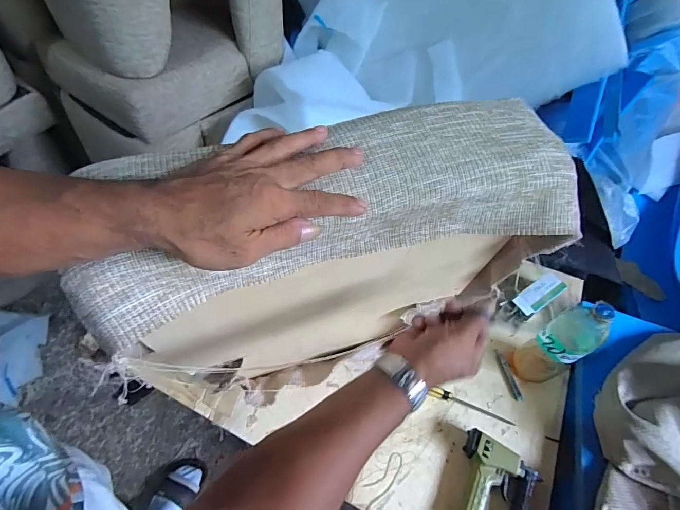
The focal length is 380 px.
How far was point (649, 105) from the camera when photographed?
995 mm

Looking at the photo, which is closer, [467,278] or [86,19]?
[467,278]

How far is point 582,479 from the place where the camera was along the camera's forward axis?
2.204ft

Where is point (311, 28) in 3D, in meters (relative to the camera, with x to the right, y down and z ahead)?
(-0.090, -0.711, 1.179)

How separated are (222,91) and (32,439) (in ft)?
2.948

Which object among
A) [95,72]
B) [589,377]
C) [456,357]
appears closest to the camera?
[456,357]

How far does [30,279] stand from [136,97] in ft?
2.984

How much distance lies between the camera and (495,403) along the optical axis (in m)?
0.769

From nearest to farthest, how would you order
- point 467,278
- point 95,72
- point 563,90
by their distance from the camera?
point 467,278, point 95,72, point 563,90

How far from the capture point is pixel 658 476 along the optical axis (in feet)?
2.076

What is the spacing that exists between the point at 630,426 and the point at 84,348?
151.2 centimetres

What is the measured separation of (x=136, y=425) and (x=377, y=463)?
845 millimetres

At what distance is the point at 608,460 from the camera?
0.671m

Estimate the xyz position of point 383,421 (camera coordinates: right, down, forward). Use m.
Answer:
(0.041, 0.156, 0.353)

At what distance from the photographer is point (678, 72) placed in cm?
97.5

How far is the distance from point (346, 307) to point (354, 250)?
0.185 metres

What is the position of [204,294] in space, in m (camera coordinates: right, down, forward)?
(-0.122, 0.036, 0.339)

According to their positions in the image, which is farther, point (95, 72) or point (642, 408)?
point (95, 72)

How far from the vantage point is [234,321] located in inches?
18.75

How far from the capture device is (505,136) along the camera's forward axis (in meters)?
0.377

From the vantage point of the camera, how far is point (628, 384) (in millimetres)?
708

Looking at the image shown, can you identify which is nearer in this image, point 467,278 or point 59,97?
point 467,278

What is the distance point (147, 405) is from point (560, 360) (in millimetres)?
1167
